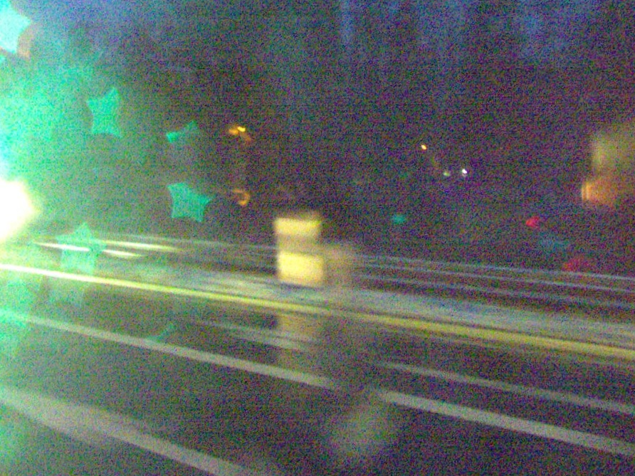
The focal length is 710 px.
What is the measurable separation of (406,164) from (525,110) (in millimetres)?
21460

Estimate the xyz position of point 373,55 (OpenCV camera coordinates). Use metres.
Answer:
(3.78, -12.21, 48.95)

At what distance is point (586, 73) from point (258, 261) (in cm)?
1300

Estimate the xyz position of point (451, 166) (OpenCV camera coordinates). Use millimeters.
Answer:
(9871, -5208, 54600)

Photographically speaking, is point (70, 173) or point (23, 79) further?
point (23, 79)

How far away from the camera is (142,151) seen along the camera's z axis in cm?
2873

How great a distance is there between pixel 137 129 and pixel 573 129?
1612cm

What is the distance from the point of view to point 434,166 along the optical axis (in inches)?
1942

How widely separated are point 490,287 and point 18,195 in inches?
915

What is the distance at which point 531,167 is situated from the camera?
26.0 meters

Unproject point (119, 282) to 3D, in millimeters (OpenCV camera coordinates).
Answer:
(-2974, 654, 10459)

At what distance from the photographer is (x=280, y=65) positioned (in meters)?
28.4

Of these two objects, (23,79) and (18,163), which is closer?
(18,163)

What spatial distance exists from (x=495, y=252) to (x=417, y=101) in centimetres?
2670

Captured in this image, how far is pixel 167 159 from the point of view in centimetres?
2949

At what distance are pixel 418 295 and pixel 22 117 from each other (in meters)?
65.2

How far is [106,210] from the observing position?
30.6 meters

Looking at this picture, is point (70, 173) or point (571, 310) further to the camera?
point (70, 173)

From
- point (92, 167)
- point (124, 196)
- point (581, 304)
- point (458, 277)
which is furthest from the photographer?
point (92, 167)

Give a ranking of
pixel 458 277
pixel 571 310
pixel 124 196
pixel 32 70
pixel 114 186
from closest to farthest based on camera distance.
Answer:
pixel 571 310, pixel 458 277, pixel 124 196, pixel 114 186, pixel 32 70

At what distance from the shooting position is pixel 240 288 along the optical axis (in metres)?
9.50

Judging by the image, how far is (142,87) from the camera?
1031 inches

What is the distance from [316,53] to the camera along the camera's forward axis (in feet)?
139
